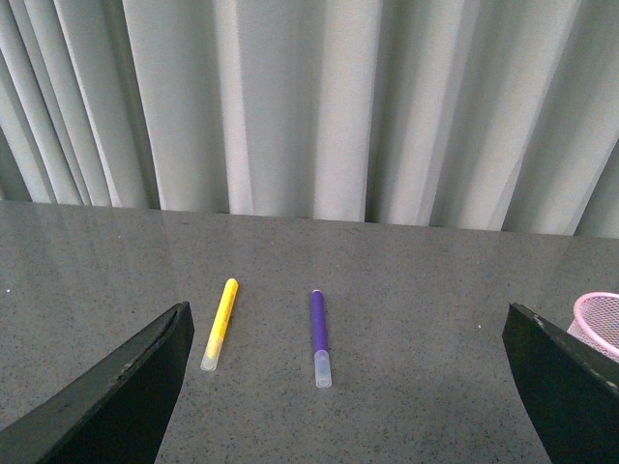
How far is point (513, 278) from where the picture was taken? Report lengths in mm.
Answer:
548 mm
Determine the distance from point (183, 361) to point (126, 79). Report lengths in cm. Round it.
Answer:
63 cm
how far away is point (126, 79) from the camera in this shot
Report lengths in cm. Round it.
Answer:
60 cm
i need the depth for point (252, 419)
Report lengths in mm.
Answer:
346 mm
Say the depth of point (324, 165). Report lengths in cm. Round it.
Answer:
62 cm
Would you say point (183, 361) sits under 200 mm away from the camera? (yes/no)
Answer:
yes
